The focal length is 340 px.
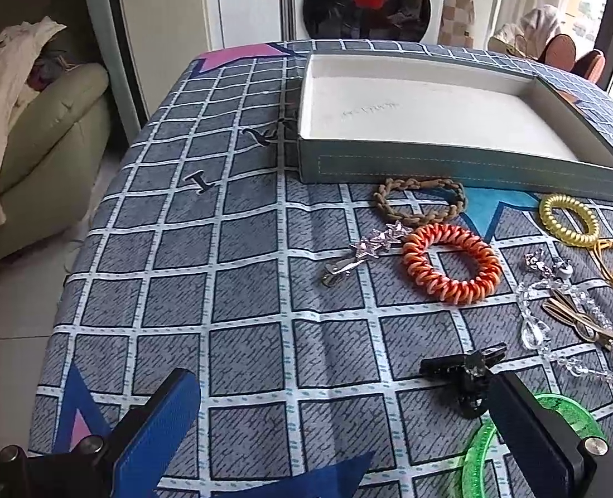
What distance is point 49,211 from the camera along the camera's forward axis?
0.809 meters

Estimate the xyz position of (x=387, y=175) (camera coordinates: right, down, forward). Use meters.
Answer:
(0.053, -0.050, 0.223)

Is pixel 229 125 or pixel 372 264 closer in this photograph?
pixel 372 264

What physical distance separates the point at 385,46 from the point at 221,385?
506 mm

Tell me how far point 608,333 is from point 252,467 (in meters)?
0.200

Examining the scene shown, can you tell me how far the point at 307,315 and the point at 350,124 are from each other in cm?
18.6

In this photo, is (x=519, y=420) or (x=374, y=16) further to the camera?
(x=374, y=16)

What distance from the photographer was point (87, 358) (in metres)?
0.155

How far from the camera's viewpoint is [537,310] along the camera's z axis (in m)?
0.157

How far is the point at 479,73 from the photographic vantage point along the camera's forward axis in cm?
34.0

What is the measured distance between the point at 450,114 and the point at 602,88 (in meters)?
1.173

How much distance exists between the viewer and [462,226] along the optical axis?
200 millimetres

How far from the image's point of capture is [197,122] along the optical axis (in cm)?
31.7

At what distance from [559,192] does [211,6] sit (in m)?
1.114

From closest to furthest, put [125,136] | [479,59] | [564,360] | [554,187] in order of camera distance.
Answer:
[564,360]
[554,187]
[479,59]
[125,136]

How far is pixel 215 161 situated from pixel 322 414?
0.208m

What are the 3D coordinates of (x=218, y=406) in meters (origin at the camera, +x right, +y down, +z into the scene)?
(-0.041, 0.070, 0.141)

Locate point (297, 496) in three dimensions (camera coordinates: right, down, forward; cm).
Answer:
(-0.6, 9.7, 11.0)

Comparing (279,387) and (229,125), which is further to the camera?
(229,125)

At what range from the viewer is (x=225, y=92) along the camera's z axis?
0.364m

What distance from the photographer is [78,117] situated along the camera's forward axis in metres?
0.732

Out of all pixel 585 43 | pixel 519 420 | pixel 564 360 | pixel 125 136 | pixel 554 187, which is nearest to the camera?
pixel 519 420

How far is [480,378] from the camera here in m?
0.124
